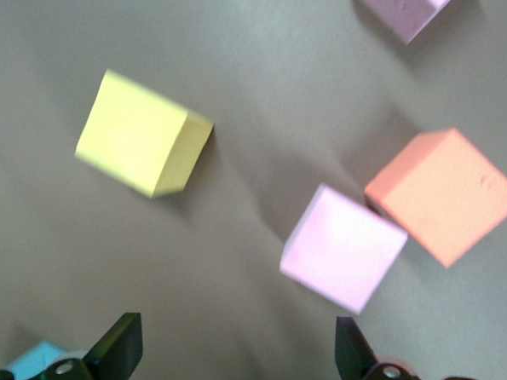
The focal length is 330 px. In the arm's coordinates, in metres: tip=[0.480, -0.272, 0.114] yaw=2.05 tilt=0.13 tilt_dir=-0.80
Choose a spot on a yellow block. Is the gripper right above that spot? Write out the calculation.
Yellow block: at (142, 137)
Spot straight below the gripper: (265, 263)
Gap right in the picture ≈ -0.074 m
Gap up in the picture ≈ 0.104 m
Picture right, in the arm's axes = (cos(yaw), sin(yaw)) = (cos(2.05), sin(2.05)) = (-0.461, 0.887)
Picture up, in the arm's axes = (-sin(yaw), cos(yaw)) = (-0.887, -0.461)
Move = gap right · picture right + gap up · picture up = -0.074 · (-0.461, 0.887) + 0.104 · (-0.887, -0.461) = (-0.058, -0.114) m
Goal = tip + move = (0.480, -0.272) + (-0.058, -0.114) = (0.422, -0.386) m
Distance to move = √((-0.058)² + (-0.114)²) = 0.128 m
Lined up (within 0.02 m)? 0.128 ≥ 0.02, so no
